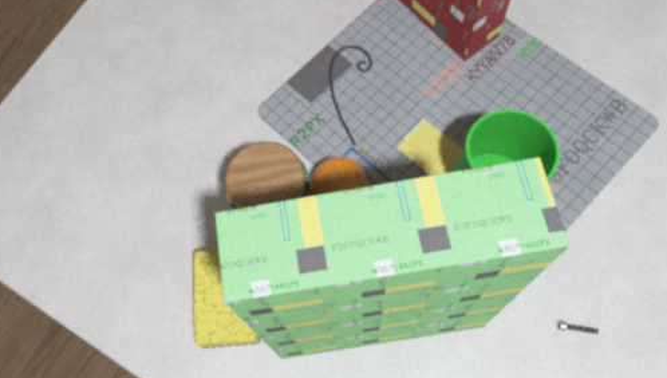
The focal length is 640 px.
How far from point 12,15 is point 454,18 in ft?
5.490

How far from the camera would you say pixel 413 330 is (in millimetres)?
603

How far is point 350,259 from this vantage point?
0.385 m

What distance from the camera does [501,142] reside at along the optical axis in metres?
0.691

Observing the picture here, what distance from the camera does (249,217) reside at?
0.397 m

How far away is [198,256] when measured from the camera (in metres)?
0.664

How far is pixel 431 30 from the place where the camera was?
78.3cm

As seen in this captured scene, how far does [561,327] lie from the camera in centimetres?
64.8

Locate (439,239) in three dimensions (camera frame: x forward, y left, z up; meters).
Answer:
(0.388, -0.063, -0.030)

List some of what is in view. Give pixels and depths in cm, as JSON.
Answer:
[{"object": "box", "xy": [389, 258], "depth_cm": 38.5}]

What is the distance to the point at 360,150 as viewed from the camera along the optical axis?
0.733m

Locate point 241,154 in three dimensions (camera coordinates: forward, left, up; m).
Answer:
(0.597, 0.087, 0.032)

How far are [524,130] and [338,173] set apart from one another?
0.623ft

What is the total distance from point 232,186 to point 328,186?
0.117 metres

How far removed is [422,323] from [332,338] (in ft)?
0.262
